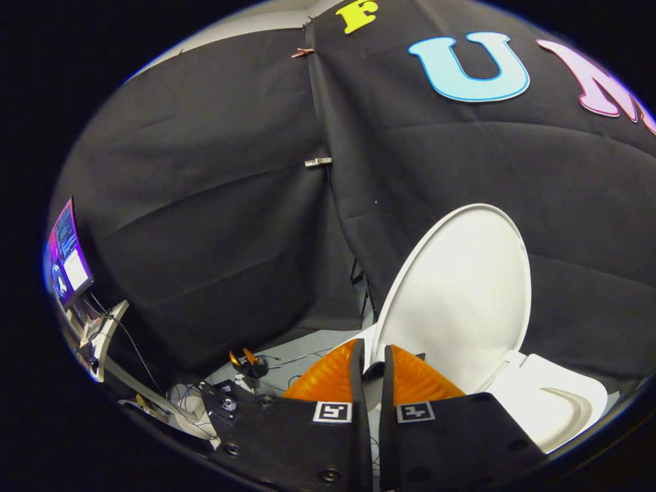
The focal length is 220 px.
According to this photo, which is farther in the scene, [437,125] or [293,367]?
[293,367]

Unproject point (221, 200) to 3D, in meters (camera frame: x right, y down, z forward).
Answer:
(-0.398, -0.189, 0.746)

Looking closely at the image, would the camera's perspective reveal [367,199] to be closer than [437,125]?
No

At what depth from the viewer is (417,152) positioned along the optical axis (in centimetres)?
60.9

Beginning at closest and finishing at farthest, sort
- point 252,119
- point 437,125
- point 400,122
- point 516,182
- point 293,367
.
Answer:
1. point 516,182
2. point 437,125
3. point 400,122
4. point 252,119
5. point 293,367

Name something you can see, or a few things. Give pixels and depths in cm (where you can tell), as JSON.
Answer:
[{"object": "lit monitor", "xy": [69, 252]}, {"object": "white toilet lid", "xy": [465, 294]}, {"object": "dark stand leg", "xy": [368, 290], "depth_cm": 111.6}]

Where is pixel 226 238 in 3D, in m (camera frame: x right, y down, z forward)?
(-0.385, -0.034, 0.785)

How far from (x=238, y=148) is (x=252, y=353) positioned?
3.650 ft

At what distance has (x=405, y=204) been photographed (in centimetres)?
75.8

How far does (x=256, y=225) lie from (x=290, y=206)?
0.155 m

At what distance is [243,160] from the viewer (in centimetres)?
74.2

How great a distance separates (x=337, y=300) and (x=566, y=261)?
0.972 metres

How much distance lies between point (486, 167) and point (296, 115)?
0.747 metres

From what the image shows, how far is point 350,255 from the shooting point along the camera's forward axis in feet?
3.465

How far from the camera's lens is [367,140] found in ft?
2.520

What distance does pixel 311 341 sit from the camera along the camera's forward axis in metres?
1.035

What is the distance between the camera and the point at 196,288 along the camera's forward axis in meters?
0.764

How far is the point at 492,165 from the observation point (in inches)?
16.66
